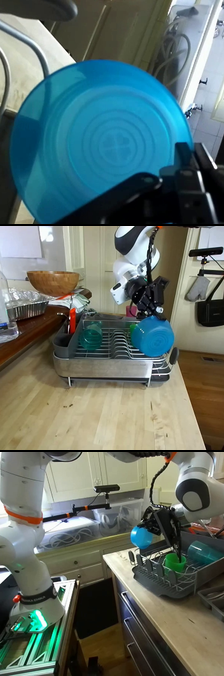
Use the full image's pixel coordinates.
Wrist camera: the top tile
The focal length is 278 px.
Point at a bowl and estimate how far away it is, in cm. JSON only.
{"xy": [116, 144], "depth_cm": 18.7}
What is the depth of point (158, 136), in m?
0.19
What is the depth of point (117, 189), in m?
0.11
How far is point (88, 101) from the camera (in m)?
0.18
